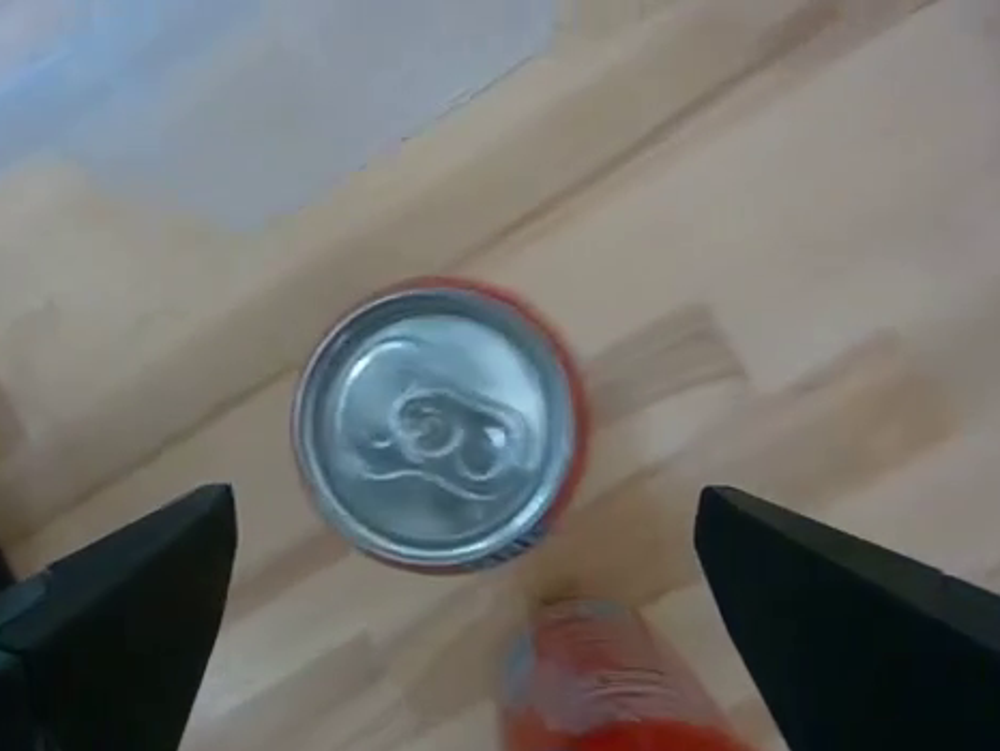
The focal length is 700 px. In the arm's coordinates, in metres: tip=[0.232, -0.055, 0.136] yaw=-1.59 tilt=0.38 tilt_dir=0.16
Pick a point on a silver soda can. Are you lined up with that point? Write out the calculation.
Silver soda can: pixel (440, 406)
Spot straight below the gripper: (469, 493)
Offset right in the image: about -0.005 m
Offset up in the image: about 0.017 m
Image right, in the arm's axes = (cos(yaw), sin(yaw)) = (cos(-1.59), sin(-1.59)) = (-0.019, -1.000)
Image up, in the arm's axes = (-sin(yaw), cos(yaw)) = (1.000, -0.019)
Move = offset right * image right + offset up * image up = -0.005 * (-0.019, -1.000) + 0.017 * (1.000, -0.019) = (0.017, 0.005) m
Goal = tip + move = (0.232, -0.055) + (0.017, 0.005) = (0.249, -0.050) m
Distance to move = sqrt(0.017^2 + 0.005^2) = 0.018 m
Lined up (within 0.02 m)? 0.018 < 0.02, so yes
